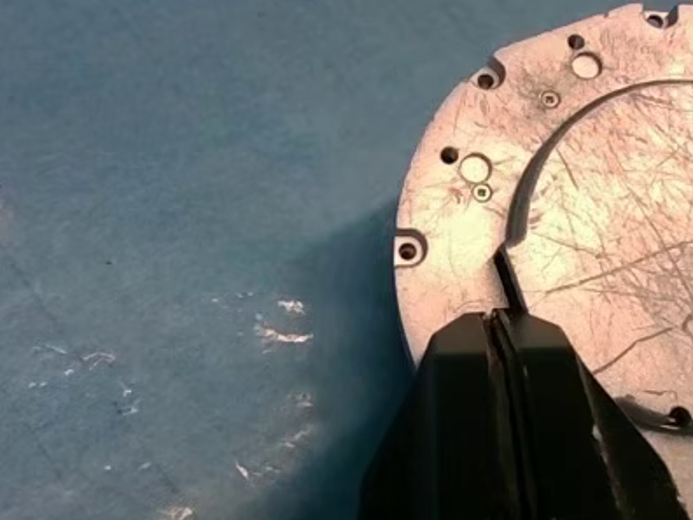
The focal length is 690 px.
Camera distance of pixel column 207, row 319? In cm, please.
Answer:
14.1 cm
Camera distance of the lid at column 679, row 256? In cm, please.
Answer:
10.5 cm
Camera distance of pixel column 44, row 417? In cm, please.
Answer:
12.5 cm
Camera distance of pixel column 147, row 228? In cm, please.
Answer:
14.6 cm
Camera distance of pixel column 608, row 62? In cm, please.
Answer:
11.8 cm
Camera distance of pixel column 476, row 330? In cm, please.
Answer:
9.2 cm
